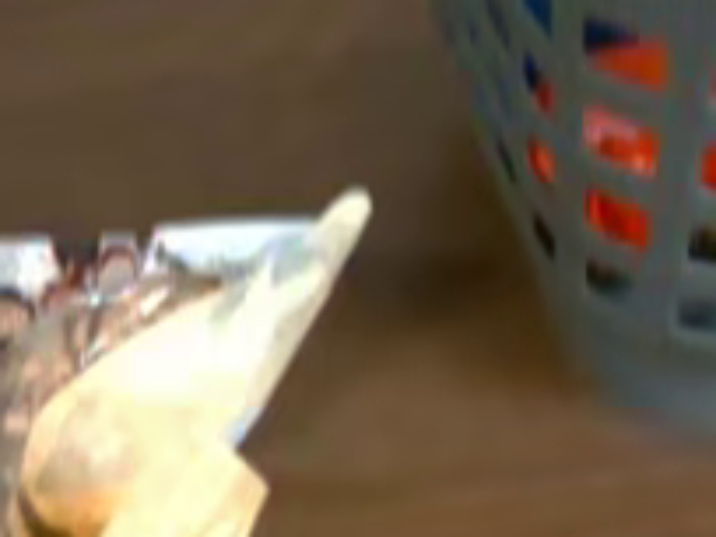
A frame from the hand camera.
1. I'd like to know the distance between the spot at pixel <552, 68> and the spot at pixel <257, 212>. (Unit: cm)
16.6 cm
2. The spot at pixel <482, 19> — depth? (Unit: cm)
The spot at pixel <482, 19> sits about 32.8 cm away.
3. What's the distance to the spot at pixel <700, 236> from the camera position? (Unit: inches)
10.8 in from the camera.
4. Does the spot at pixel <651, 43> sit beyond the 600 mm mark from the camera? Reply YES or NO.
NO
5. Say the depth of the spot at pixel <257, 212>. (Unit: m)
Around 0.410 m.
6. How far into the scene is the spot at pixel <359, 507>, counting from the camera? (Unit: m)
I'd estimate 0.308 m.
